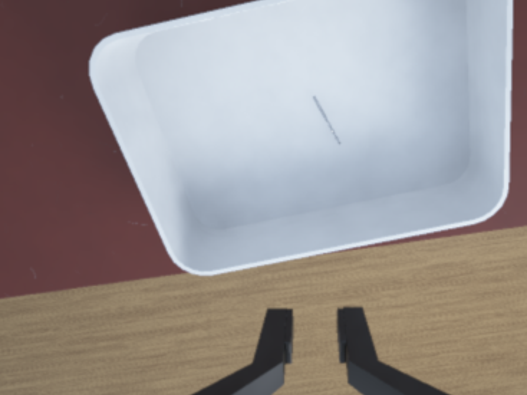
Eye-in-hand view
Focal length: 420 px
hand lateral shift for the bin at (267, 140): 0.046 m left.
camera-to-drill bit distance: 0.417 m.
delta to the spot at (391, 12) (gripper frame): 0.072 m right, then 0.087 m up, then 0.314 m forward.
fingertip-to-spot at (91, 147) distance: 0.386 m.
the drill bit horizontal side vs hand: Right.
